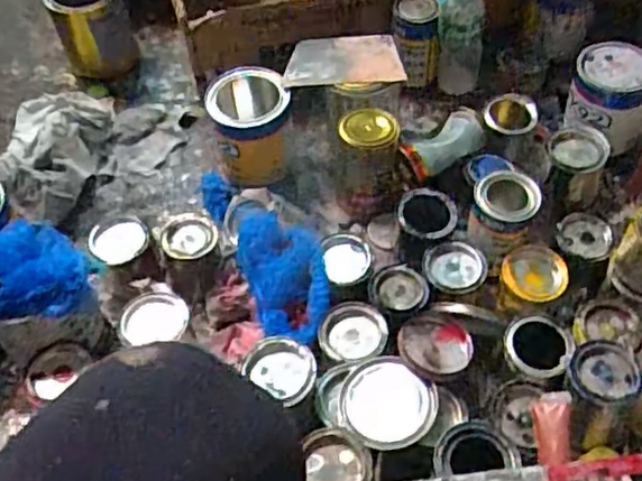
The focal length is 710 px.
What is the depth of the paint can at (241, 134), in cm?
94.0
